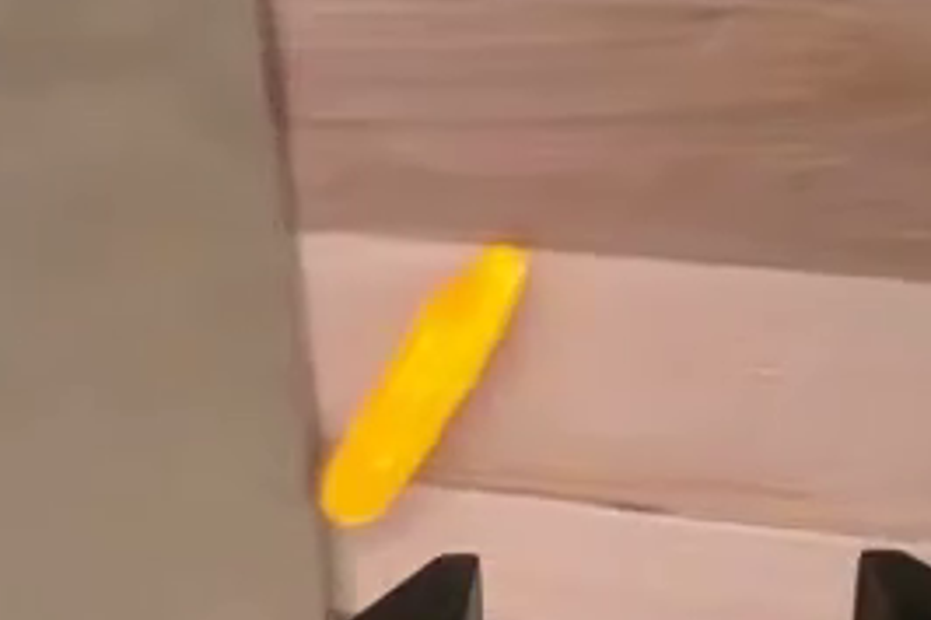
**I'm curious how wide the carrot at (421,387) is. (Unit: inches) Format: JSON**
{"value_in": 0.6}

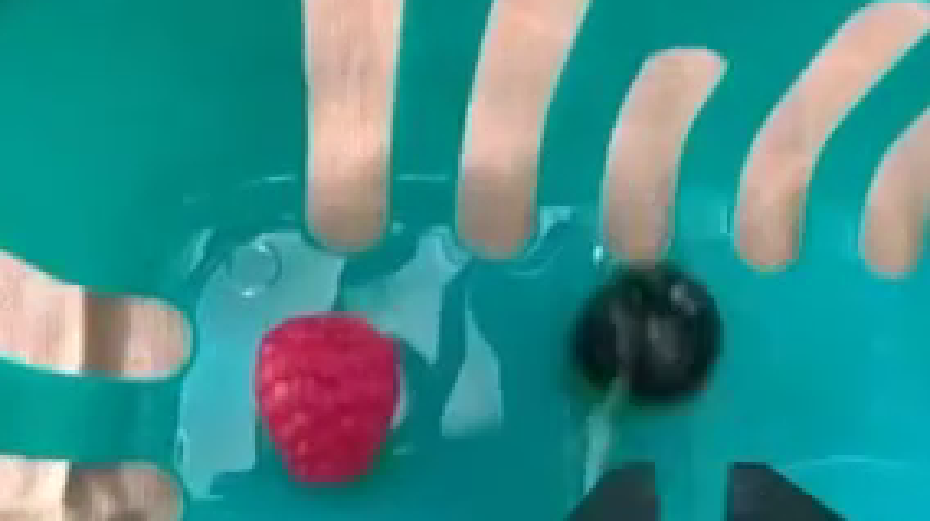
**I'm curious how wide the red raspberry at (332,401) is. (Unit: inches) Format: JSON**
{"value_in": 0.9}

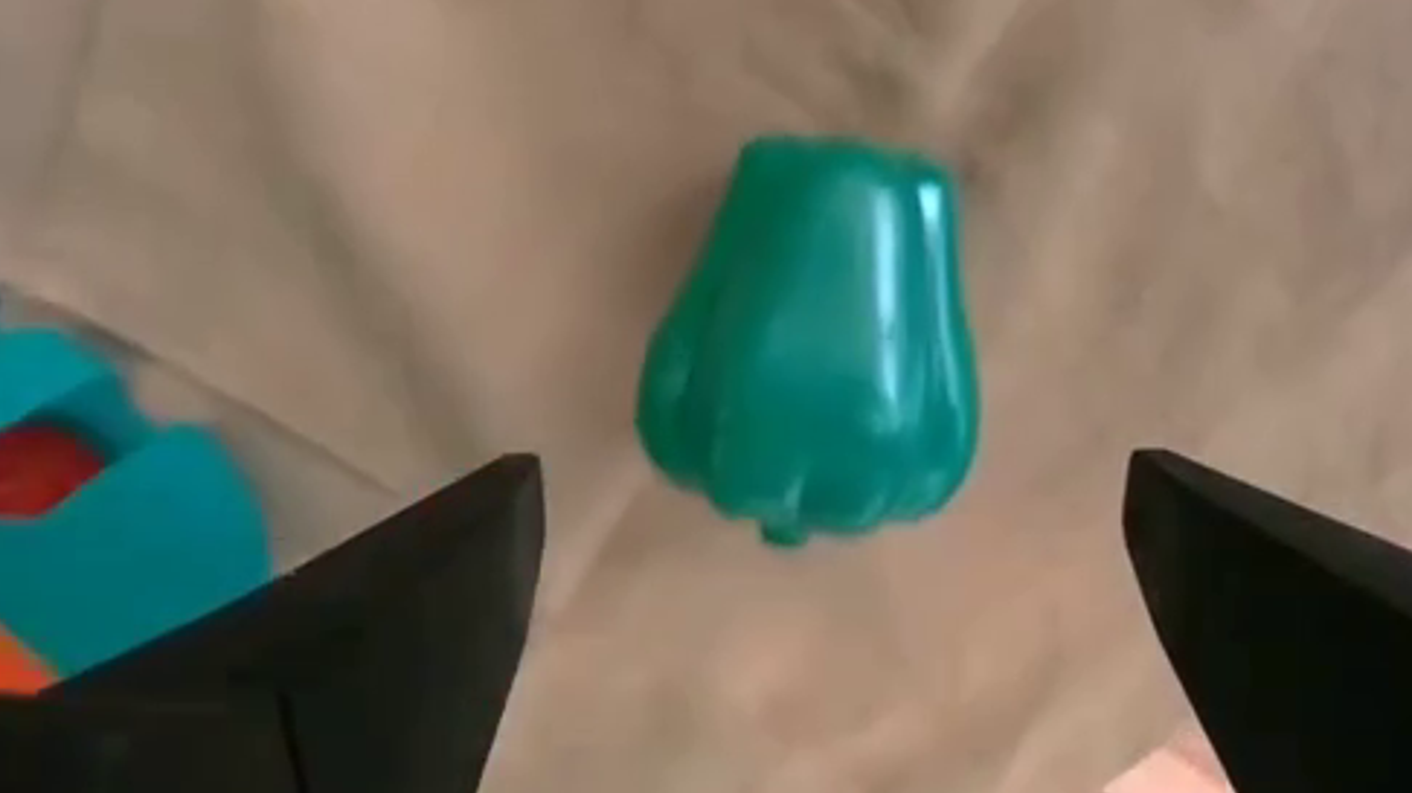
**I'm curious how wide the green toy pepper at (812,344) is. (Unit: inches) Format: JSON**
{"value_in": 1.7}

